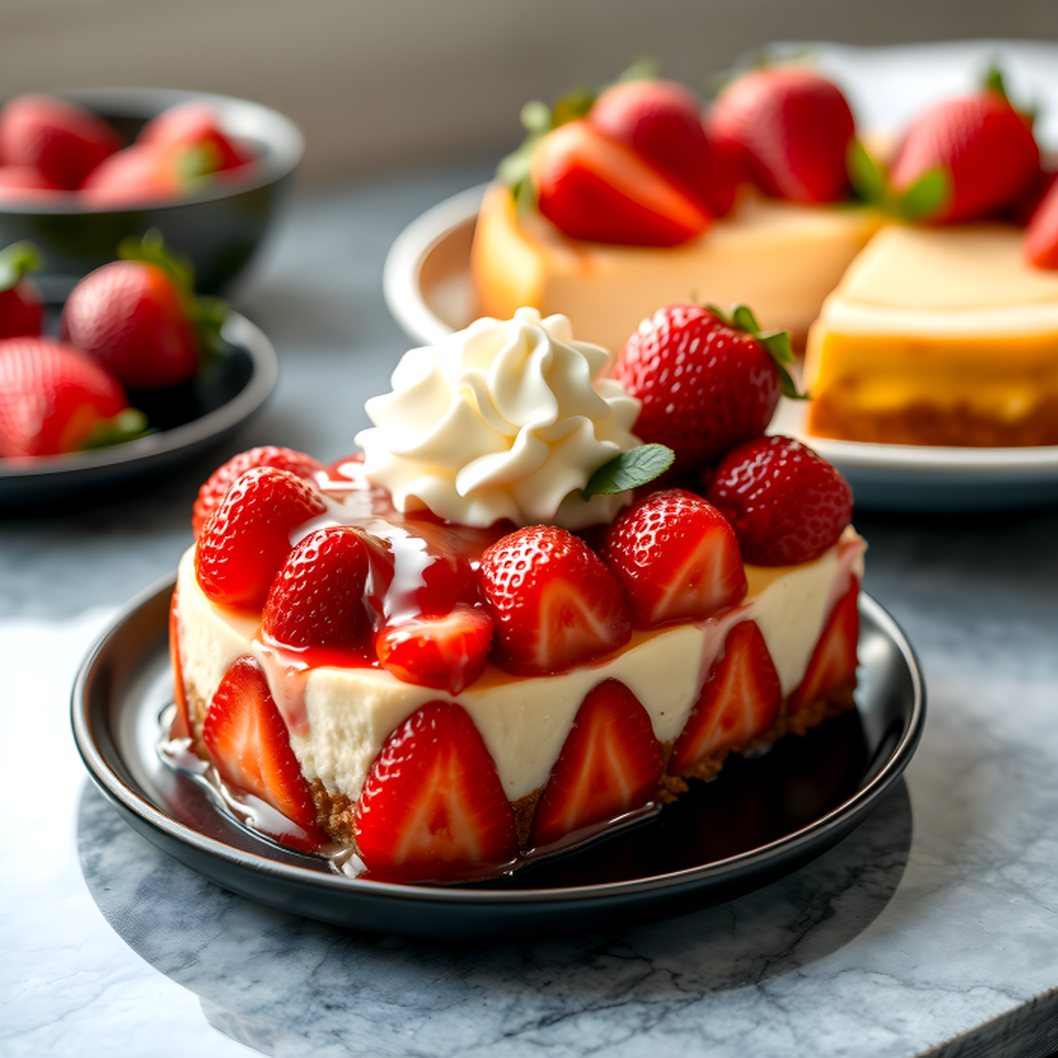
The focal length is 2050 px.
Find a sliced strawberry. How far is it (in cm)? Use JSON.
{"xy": [260, 753], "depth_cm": 39.7}
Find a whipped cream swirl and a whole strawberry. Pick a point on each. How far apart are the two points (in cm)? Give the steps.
Whipped cream swirl: at (502, 426), depth: about 42.1 cm
Whole strawberry: at (700, 381), depth: about 42.8 cm
Gap across the image: about 4.2 cm
Depth gap = 42.8 - 42.1 = 0.7 cm
Total distance = sqrt(gap across the image^2 + depth gap^2) = sqrt(4.2^2 + 0.7^2) = 4.3 cm
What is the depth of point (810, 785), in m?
0.421
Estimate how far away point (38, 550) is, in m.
0.533
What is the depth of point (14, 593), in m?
0.511
